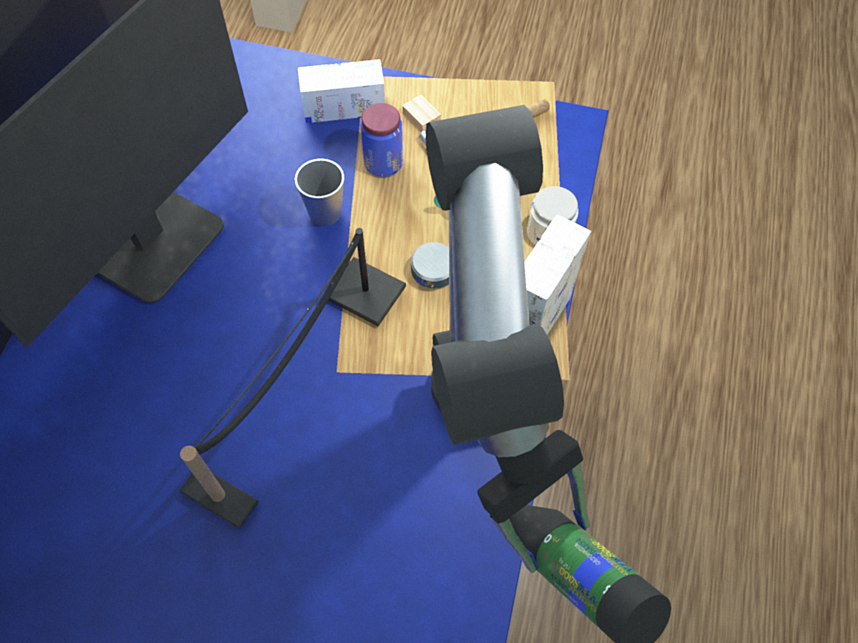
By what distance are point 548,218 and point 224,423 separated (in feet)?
2.206

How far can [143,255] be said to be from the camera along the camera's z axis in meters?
1.576

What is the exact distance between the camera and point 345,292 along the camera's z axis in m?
1.536

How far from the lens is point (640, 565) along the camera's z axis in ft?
6.462

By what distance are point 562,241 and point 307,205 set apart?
496mm

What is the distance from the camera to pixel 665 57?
2.745 m

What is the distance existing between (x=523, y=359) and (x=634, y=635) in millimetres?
342

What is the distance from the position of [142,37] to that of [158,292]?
1.502 ft

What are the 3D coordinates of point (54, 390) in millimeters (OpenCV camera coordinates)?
(-645, 119, 1455)

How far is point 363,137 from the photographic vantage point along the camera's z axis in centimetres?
159.8

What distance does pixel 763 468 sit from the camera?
208.5 cm

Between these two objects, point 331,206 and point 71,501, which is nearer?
point 71,501

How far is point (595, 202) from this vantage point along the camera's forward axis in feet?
8.088

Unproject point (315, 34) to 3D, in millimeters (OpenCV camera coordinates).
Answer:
(-373, -945, 2778)

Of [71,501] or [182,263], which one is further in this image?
[182,263]

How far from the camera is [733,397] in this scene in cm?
217.5

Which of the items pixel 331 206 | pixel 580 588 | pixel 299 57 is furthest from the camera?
pixel 299 57
